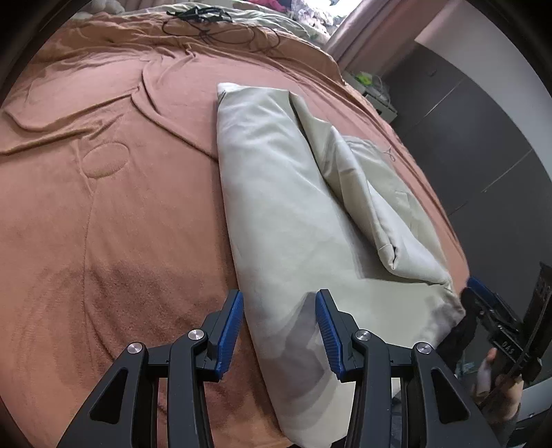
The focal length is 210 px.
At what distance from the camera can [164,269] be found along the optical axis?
13.2cm

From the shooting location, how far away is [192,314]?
0.130 metres

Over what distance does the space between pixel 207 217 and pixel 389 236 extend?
158 millimetres

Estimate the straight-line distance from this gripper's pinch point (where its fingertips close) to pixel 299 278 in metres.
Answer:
0.019

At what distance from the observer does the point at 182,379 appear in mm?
52

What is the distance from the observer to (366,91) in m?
1.140

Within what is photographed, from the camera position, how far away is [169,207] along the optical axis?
152mm

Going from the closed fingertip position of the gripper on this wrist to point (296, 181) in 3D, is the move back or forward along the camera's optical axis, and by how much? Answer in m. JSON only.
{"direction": "forward", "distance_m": 0.046}

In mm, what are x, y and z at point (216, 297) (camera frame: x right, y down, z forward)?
(-43, 41, 143)

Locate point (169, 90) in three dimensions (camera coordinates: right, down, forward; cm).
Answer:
(-16.5, -23.0, 23.5)

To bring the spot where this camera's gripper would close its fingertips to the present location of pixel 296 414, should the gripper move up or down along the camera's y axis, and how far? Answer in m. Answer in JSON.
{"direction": "down", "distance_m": 0.078}

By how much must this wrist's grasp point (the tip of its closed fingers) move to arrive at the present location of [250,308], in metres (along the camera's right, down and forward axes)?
(-0.016, 0.010, 0.000)

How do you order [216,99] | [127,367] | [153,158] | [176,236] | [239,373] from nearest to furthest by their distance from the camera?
1. [127,367]
2. [239,373]
3. [176,236]
4. [153,158]
5. [216,99]

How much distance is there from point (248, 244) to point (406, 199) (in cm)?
27.4

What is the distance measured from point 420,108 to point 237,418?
76.23 inches

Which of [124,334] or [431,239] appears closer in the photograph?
[124,334]

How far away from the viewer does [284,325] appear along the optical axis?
0.121 metres

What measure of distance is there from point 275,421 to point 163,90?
1.367 feet

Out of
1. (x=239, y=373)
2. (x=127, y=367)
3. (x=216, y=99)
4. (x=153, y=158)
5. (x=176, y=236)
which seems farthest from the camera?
(x=216, y=99)

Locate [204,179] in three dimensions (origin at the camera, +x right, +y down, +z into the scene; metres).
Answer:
(-0.067, -0.055, 0.183)

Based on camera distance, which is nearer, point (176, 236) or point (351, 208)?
point (176, 236)

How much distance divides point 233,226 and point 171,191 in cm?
6.5

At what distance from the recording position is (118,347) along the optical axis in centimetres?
9.6

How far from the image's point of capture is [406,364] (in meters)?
0.061

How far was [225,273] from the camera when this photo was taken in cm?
15.4

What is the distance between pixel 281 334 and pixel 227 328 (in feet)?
0.154

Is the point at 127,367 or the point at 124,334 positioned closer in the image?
the point at 127,367
